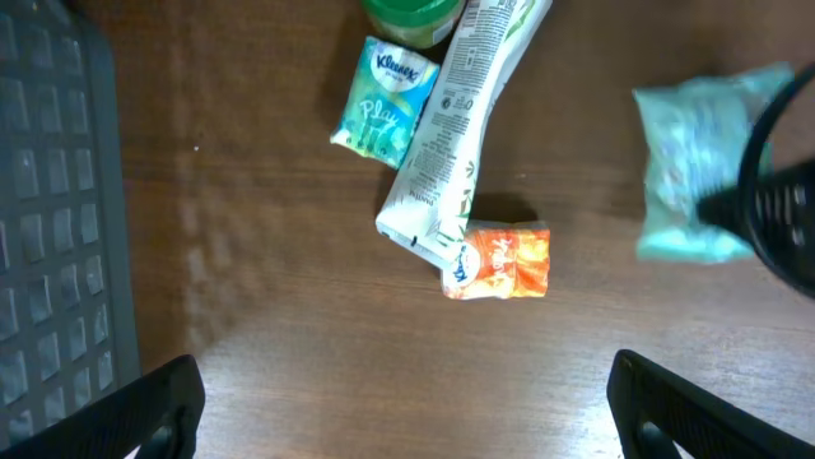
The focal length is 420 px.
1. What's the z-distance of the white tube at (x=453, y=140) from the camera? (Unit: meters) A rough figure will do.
Its depth is about 0.26m.
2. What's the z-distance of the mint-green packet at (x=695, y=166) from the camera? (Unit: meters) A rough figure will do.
Its depth is about 0.25m.
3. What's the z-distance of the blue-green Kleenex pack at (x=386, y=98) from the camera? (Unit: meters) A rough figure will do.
Its depth is about 0.27m.
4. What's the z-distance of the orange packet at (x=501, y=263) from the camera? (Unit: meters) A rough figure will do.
Its depth is about 0.29m.
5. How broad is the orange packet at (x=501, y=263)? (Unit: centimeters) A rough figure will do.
I'd estimate 6cm.
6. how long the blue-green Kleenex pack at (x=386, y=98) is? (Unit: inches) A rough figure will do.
3in, roughly.
